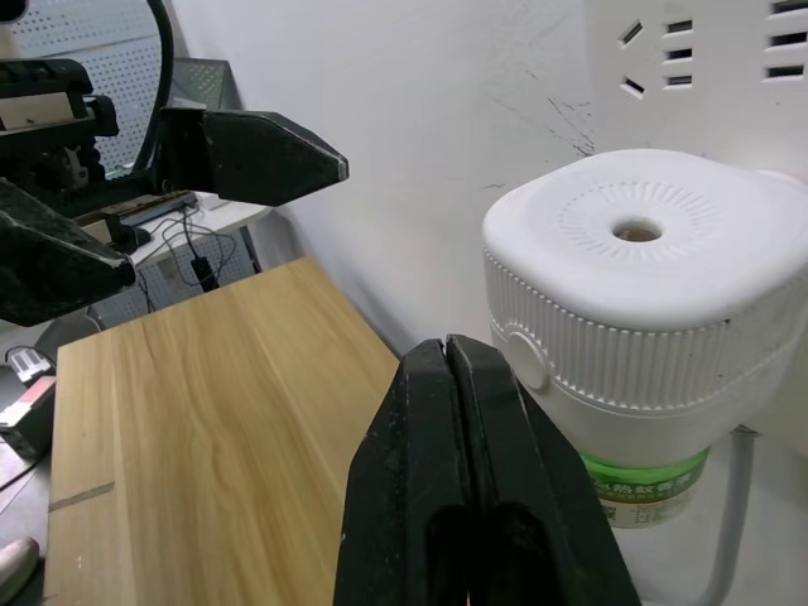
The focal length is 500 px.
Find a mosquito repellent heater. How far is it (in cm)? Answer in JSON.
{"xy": [647, 270], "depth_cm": 8.7}
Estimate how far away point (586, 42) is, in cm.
17.3
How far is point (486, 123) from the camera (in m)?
0.250
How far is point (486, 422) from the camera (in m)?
0.069
